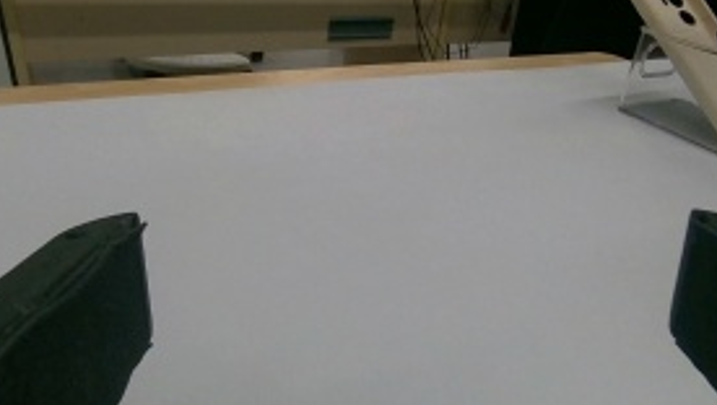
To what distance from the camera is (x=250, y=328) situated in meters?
0.227

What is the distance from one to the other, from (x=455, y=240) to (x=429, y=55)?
1607 millimetres

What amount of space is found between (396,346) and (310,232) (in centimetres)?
8.6

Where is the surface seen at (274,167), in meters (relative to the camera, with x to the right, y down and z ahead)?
(-0.052, -0.022, 0.347)

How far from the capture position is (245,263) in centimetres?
26.2

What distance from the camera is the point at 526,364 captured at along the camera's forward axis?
0.225 meters

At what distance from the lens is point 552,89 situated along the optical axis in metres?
0.541

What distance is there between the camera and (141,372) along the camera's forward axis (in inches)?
7.93

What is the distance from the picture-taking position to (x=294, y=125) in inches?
15.91

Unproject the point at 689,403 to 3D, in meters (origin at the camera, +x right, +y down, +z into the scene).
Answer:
(0.126, 0.077, 0.216)

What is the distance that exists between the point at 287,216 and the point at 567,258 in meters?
0.148

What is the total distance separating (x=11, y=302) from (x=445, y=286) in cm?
21.6

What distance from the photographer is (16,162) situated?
320 millimetres

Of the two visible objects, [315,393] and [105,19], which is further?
[105,19]

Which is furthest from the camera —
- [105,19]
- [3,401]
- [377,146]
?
[105,19]

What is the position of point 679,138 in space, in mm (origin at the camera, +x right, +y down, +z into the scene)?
(261, -52, 460)

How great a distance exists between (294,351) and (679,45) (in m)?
0.420

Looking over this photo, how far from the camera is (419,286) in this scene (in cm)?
26.1

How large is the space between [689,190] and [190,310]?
1.074 feet

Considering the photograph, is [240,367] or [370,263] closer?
[240,367]

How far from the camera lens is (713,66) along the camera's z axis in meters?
0.458

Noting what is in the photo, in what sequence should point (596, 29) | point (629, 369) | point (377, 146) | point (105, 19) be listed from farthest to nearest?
1. point (596, 29)
2. point (105, 19)
3. point (377, 146)
4. point (629, 369)

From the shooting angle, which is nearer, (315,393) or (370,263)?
(315,393)
